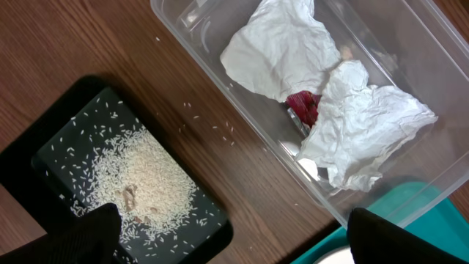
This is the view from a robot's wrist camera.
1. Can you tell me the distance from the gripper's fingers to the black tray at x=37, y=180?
365 millimetres
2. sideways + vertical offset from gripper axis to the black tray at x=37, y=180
left by 278 millimetres, down by 134 millimetres
